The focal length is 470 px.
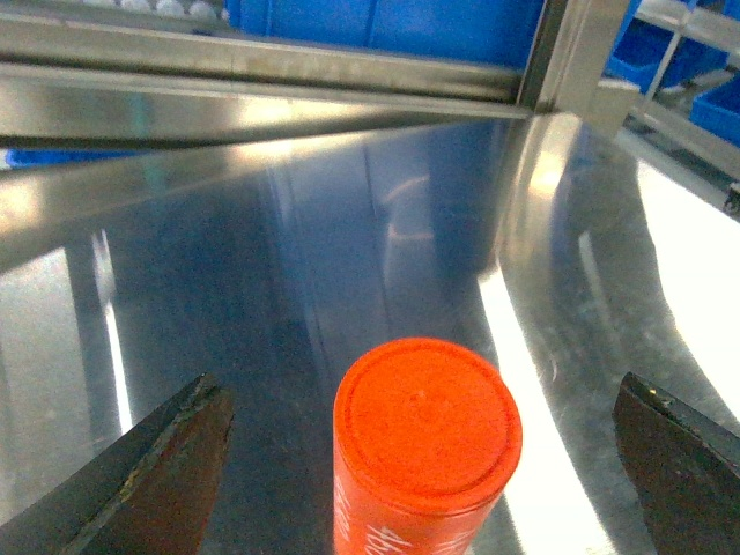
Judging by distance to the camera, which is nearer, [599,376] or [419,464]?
[419,464]

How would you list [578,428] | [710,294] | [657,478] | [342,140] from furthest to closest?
[342,140], [710,294], [578,428], [657,478]

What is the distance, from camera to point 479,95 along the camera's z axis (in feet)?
1.690

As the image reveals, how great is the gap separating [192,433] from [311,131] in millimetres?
393

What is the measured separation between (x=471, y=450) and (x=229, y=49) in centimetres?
41.2

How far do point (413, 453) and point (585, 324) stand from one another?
0.206 m

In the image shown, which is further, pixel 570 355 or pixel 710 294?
pixel 710 294

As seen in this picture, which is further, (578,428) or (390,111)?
(390,111)

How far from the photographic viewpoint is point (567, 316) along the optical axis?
11.01 inches

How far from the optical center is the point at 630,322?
28.1 cm

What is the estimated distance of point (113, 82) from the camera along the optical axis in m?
0.360

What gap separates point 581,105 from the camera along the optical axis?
516 millimetres

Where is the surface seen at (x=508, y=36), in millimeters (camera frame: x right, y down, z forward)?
(148, -288, 524)

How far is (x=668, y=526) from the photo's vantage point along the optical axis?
8.4cm

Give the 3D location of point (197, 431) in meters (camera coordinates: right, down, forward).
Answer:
(-0.033, 0.026, 0.084)

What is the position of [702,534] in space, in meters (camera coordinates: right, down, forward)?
(0.053, 0.040, 0.075)

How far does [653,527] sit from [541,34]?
48.7cm

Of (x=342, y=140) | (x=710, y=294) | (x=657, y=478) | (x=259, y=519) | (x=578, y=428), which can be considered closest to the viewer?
(x=657, y=478)

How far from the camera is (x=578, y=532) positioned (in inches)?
7.23

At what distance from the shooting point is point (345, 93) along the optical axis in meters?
0.452

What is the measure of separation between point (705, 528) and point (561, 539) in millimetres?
124

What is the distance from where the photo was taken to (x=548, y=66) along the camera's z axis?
46.4 centimetres

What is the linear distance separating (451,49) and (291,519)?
50.6cm
